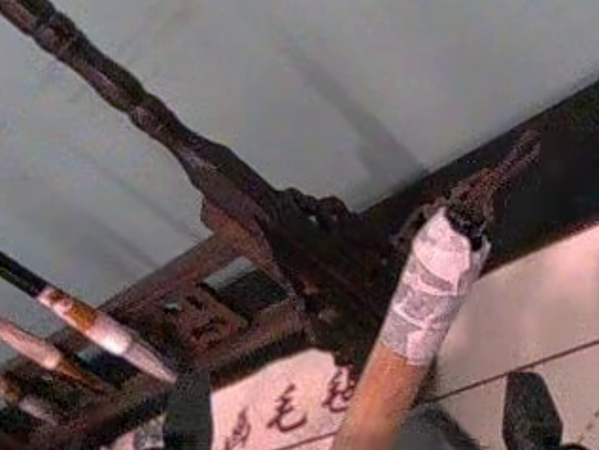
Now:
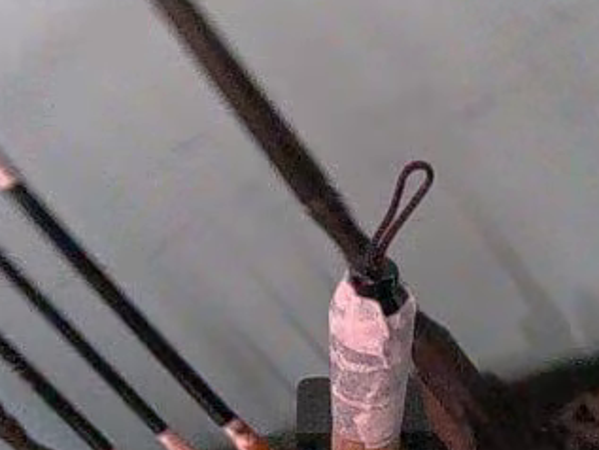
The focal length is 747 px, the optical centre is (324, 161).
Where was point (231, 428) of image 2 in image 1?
[45, 297]
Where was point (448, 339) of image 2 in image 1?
[231, 156]
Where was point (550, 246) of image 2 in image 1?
[362, 63]
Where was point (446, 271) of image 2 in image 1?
[271, 111]
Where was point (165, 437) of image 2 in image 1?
out of view
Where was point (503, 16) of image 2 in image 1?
out of view
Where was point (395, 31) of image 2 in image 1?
out of view
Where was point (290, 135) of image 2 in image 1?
out of view
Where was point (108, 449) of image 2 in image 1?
out of view
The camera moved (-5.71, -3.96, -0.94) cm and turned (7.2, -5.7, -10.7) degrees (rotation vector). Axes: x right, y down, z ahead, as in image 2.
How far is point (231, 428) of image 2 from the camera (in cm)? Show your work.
Match in image 1: (45, 297)
Lens distortion: small
Without the rotation = (45, 297) rotated by (-7.2, 5.7, 10.7) degrees = (92, 342)
Parallax in x = 92 - 231 = -139 px
Pixels from centre = 92 - 324 = -232 px
Depth = (focal length * move right - pixels from centre * move ahead) / parallax = (747 * (-5.71) - (-232) * (-0.94)) / (-139) = (-4265.37 - 218.08) / (-139) = -4483.45 / (-139) = 32.3 cm
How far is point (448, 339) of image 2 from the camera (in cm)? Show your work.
Match in image 1: (231, 156)
Lens distortion: small
Without the rotation = (231, 156) rotated by (-7.2, 5.7, 10.7) degrees = (299, 239)
Parallax in x = 299 - 448 = -149 px
Pixels from centre = 299 - 324 = -25 px
Depth = (focal length * move right - pixels from centre * move ahead) / parallax = (747 * (-5.71) - (-25) * (-0.94)) / (-149) = (-4265.37 - 23.5) / (-149) = -4288.87 / (-149) = 28.8 cm
